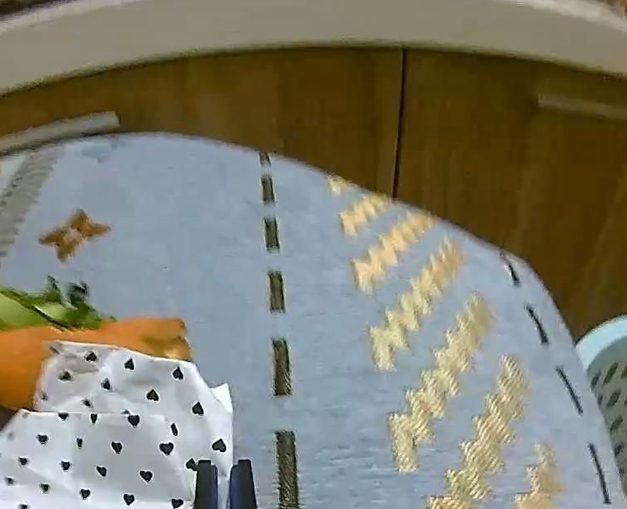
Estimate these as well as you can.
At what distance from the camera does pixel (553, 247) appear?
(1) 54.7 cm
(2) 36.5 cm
1
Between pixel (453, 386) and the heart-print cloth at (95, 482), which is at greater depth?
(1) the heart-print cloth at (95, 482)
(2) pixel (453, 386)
2
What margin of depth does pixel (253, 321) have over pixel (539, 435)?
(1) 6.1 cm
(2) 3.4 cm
2
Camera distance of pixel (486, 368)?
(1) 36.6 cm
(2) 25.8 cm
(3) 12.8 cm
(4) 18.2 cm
4
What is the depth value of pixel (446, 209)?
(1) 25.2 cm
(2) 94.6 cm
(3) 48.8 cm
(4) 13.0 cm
3
